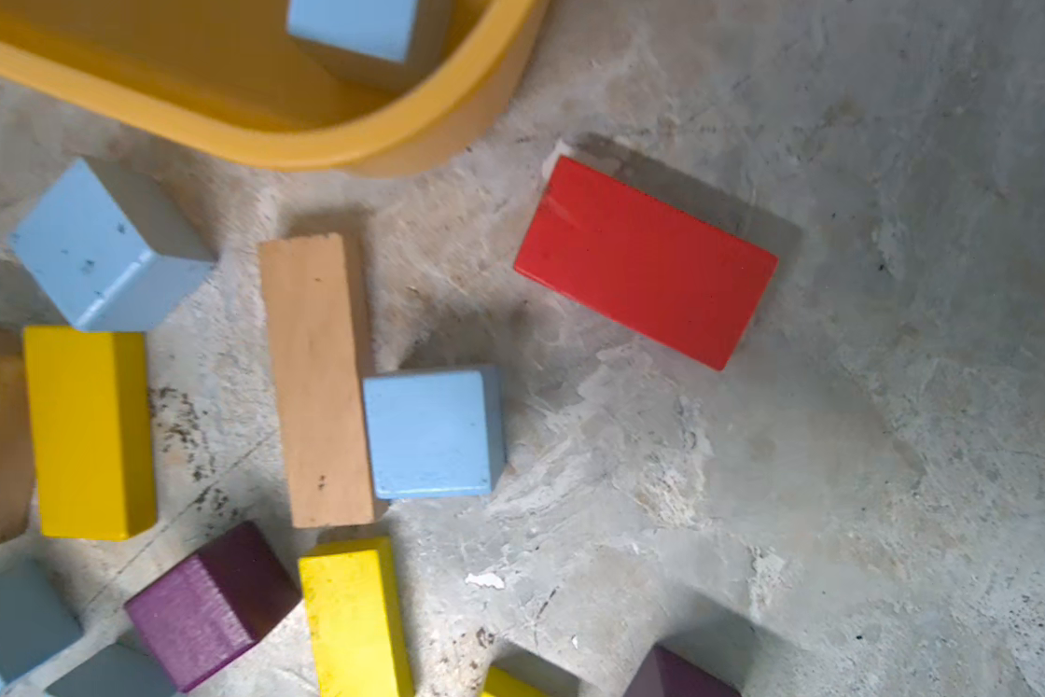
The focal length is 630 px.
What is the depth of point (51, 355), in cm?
18.1
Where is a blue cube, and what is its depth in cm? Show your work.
Pixel: (108, 244)
Edges: (49, 297), (170, 201)
Size in pixels = √((170 − 49)² + (297 − 201)²) = 154 px
Real size ≈ 3.9 cm
Depth = focal length × real size / size in pixels = 630 × 3.9 / 154 = 16.0 cm
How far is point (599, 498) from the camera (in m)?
0.182
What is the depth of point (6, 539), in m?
0.199
